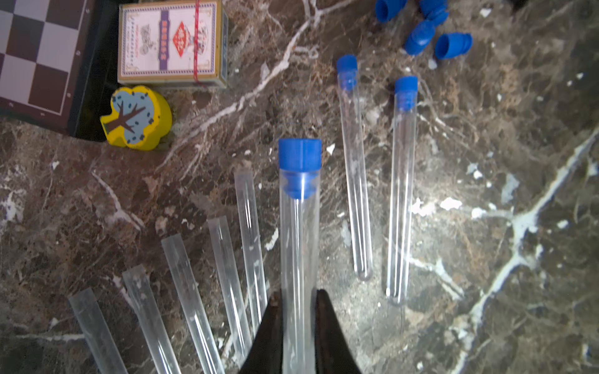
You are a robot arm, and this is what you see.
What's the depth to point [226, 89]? Point [226, 89] sits 7.2 in from the camera.
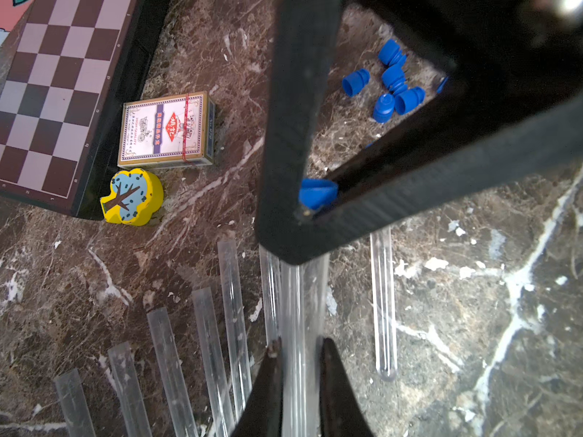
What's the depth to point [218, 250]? Point [218, 250] sits 8.5 in from the camera.
